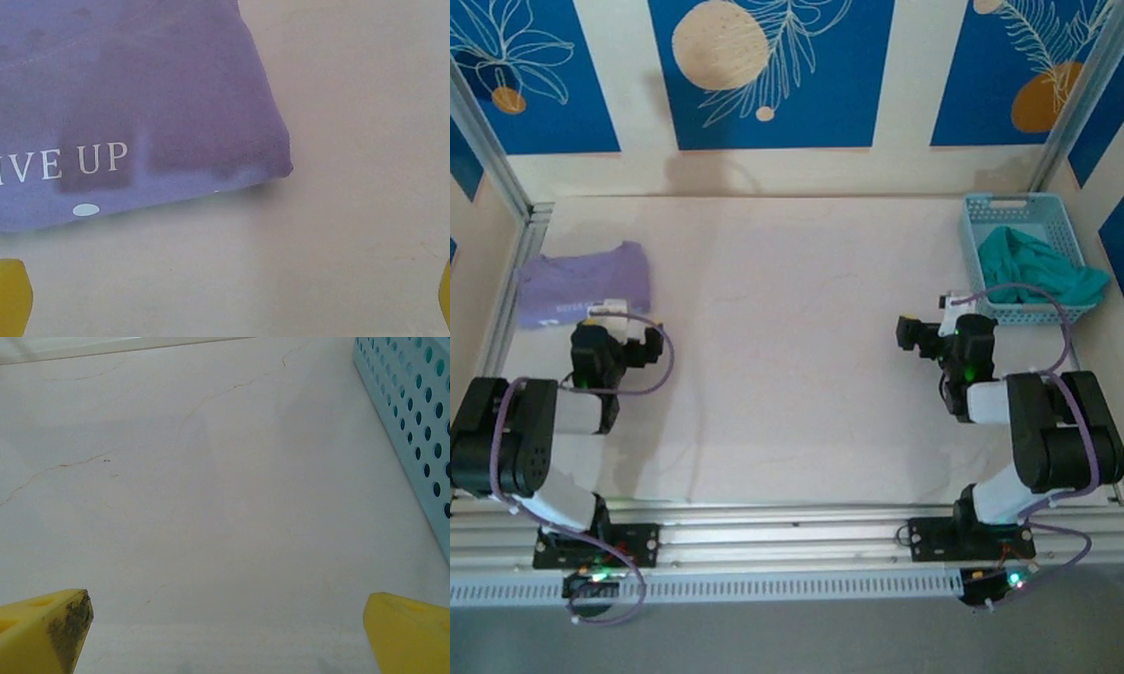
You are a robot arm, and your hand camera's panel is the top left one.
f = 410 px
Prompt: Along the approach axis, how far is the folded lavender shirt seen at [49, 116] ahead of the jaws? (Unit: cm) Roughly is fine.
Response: 8 cm

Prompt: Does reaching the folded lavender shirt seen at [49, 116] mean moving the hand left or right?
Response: Left

